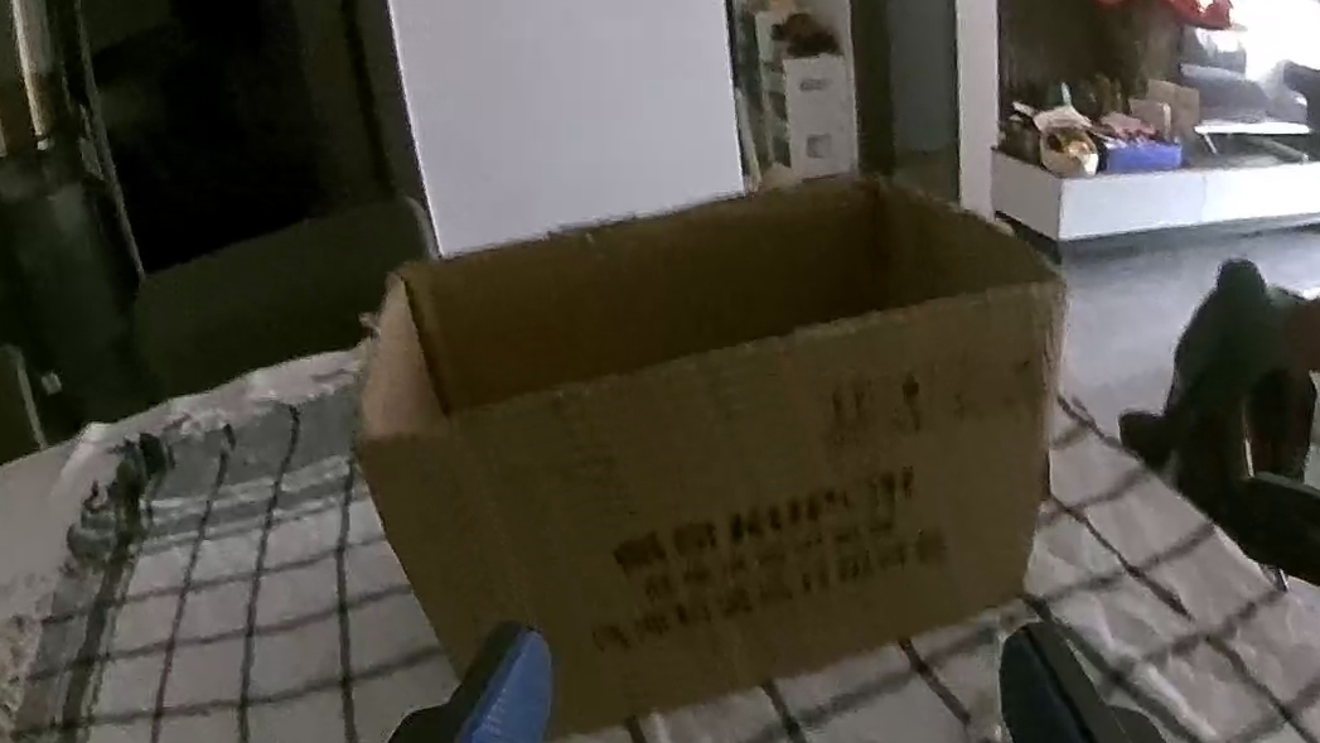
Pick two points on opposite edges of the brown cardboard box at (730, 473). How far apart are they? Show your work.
Physical span ≈ 20.2 cm
Opposite edges: (677, 211), (772, 675)
Apparent span = √((772 − 677)² + (675 − 211)²) = 474 px
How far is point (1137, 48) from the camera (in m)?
2.21
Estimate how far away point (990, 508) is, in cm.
28.2
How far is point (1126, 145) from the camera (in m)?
2.10
